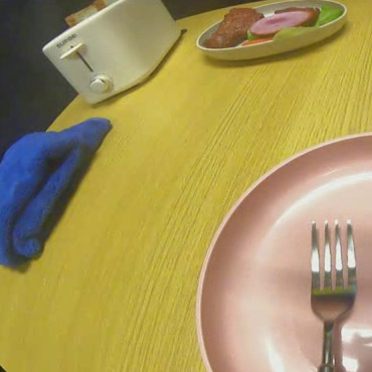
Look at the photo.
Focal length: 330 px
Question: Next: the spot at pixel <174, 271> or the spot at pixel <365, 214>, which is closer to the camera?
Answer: spot at pixel <365, 214>

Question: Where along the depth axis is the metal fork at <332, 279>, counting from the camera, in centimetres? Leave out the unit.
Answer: 14.8

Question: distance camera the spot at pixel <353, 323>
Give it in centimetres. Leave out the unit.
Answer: 13.0

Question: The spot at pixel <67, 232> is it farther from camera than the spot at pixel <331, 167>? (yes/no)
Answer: yes

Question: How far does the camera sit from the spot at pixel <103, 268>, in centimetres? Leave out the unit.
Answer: 25.9

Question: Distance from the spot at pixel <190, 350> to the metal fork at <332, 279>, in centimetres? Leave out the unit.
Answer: 9.6

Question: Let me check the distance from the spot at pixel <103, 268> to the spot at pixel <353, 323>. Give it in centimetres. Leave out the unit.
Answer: 19.6

